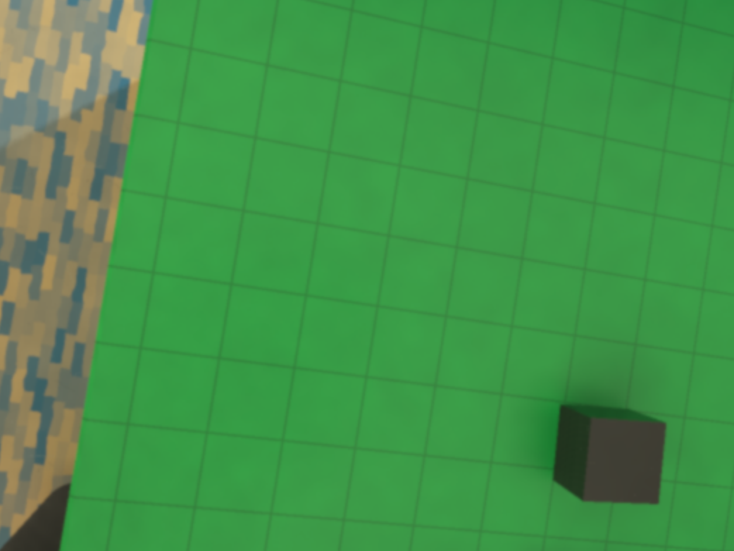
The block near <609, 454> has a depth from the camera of 294 mm.
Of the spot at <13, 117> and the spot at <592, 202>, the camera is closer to the spot at <592, 202>.
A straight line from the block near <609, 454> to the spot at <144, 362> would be 177 mm long.
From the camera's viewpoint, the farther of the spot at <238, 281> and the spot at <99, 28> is the spot at <99, 28>.
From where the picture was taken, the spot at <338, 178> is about 311 mm away.
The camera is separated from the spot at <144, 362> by 302 mm.
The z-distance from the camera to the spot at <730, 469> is 336 mm.
